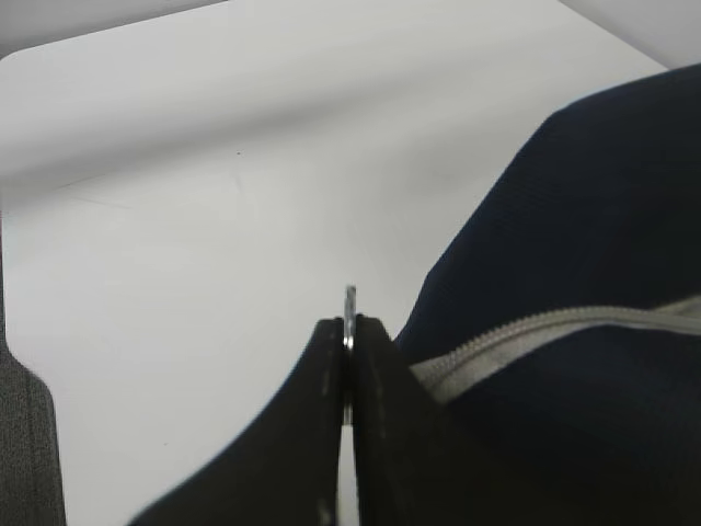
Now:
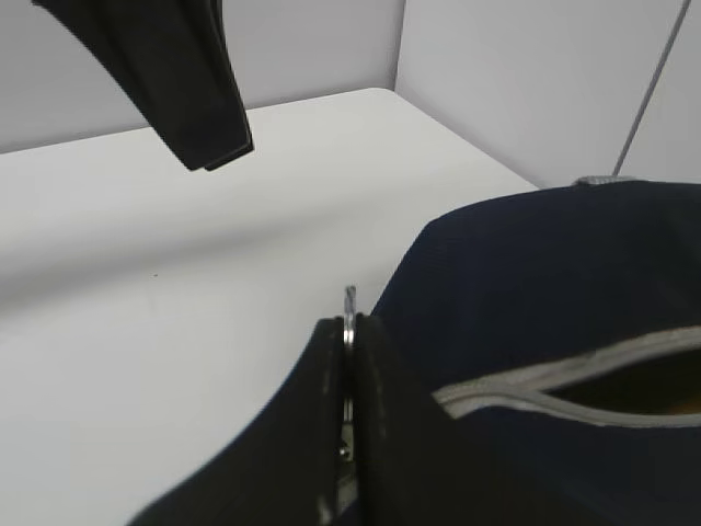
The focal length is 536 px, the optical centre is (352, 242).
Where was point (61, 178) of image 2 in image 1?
[144, 57]
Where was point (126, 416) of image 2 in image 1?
[227, 283]
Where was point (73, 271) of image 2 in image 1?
[166, 149]
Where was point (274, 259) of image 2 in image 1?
[358, 137]
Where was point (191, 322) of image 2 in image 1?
[280, 199]
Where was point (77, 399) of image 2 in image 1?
[182, 266]
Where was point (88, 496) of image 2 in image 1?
[200, 351]
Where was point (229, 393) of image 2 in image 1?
[321, 266]
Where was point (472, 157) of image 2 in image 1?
[574, 22]
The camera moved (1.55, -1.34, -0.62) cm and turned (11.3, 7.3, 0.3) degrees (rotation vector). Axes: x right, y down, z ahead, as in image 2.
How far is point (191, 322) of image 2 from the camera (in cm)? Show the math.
Match in image 1: (280, 199)
Lens distortion: small
Without the rotation = (280, 199) rotated by (-11.3, -7.3, -0.3) degrees = (208, 306)
Shift in x = 208 − 191 = 17 px
Pixels from centre = 208 − 352 = -144 px
Depth = (focal length × move right − pixels from centre × move ahead) ÷ shift = (536 × 1.55 − (-144) × (-0.62)) ÷ 17 = (830.8 − 89.28) ÷ 17 = 741.52 ÷ 17 = 43.6 cm
